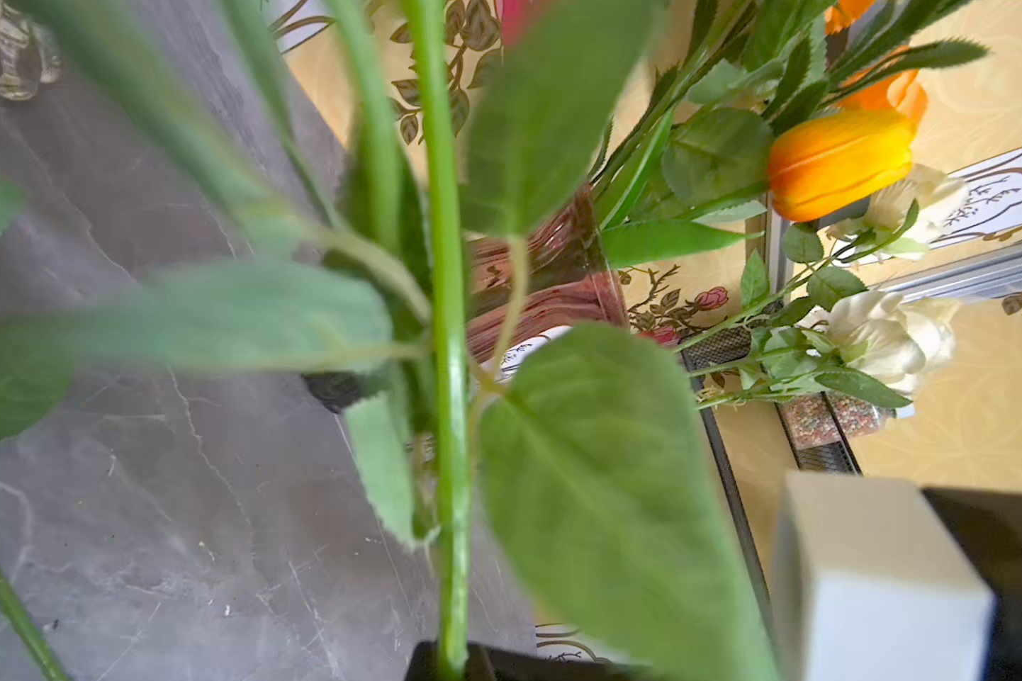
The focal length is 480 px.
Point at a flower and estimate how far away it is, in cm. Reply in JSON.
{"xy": [836, 157], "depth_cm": 17.7}
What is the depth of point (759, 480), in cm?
64.1
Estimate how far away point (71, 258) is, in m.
0.218
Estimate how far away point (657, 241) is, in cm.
23.6
